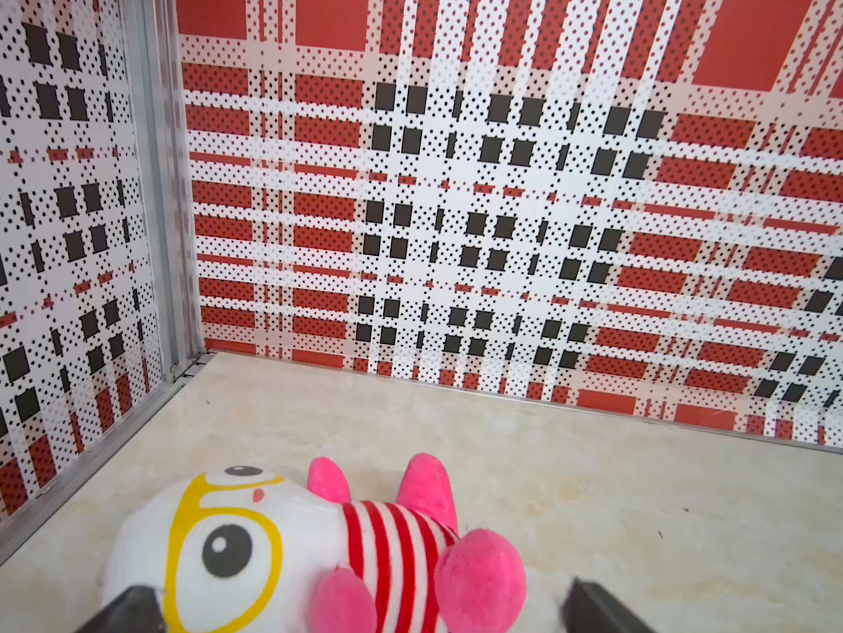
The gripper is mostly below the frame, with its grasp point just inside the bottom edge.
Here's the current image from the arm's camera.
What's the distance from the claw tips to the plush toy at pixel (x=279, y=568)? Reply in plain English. Around 98 millimeters, I'd say.
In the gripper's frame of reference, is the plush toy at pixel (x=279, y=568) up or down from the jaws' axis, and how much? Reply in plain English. Move 67 millimeters down.
